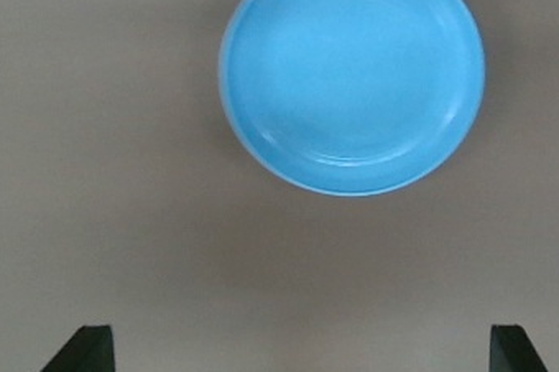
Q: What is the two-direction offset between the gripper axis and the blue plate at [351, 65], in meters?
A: 0.015 m to the right; 0.058 m up.
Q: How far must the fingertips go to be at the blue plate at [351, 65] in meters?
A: 0.345 m.
